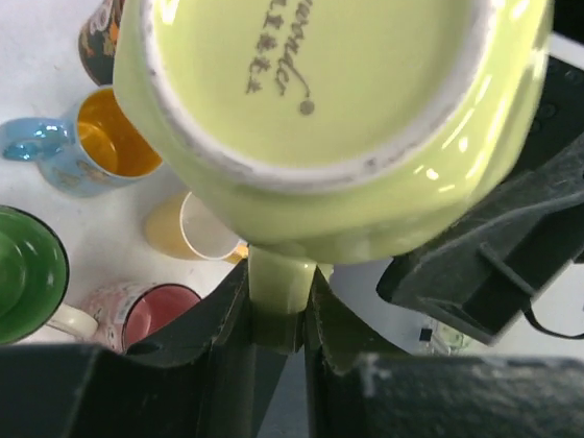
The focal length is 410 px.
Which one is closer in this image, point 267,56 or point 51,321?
point 267,56

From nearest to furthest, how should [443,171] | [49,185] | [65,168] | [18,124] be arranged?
[443,171] → [18,124] → [65,168] → [49,185]

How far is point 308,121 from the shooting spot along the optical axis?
0.083m

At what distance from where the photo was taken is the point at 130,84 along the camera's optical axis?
0.093m

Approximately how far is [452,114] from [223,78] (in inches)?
1.82

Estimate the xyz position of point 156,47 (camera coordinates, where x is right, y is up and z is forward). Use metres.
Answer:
(-0.028, 0.036, 0.086)

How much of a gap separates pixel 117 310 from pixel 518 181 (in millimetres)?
330

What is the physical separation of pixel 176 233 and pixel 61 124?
14.2 centimetres

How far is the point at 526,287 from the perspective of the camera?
5.63 inches

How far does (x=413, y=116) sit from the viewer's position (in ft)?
0.258

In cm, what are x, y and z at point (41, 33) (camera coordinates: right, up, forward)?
(-25.8, 19.0, 42.0)

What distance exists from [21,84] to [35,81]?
0.047 ft

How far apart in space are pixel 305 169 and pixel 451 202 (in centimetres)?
3.1

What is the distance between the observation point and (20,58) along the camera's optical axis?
0.404m

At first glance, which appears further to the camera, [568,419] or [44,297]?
[44,297]

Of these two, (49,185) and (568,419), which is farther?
(49,185)

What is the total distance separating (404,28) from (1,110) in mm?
435

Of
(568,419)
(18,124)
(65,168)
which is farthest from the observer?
(65,168)

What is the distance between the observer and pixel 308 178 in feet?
0.265

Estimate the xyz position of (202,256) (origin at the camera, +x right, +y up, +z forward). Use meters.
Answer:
(-0.090, -0.038, 0.417)

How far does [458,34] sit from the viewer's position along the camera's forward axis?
77 millimetres

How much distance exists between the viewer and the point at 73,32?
0.443 meters

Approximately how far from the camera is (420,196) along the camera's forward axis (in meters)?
0.081
